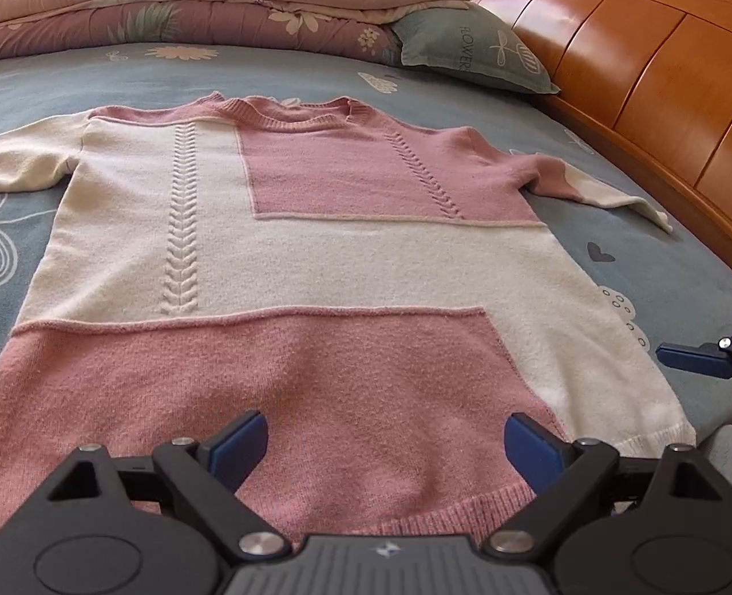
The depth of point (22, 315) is 0.179 metres.
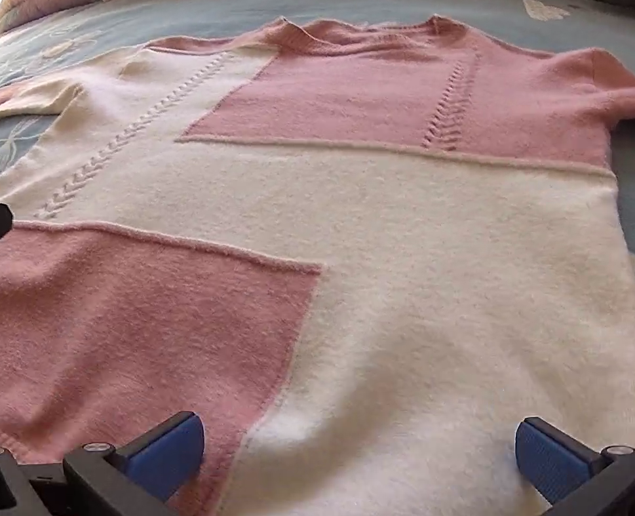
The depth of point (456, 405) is 0.159 metres.
